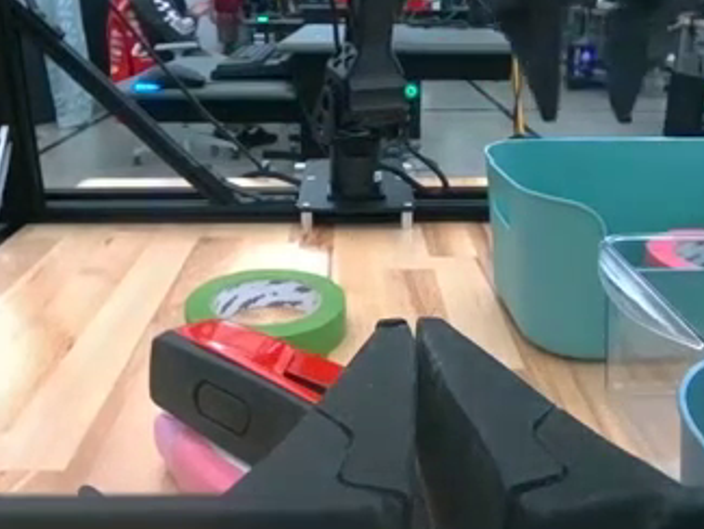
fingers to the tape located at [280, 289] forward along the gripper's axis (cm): 40.0
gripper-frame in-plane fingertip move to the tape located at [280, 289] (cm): left: 6.6, then down: 18.0
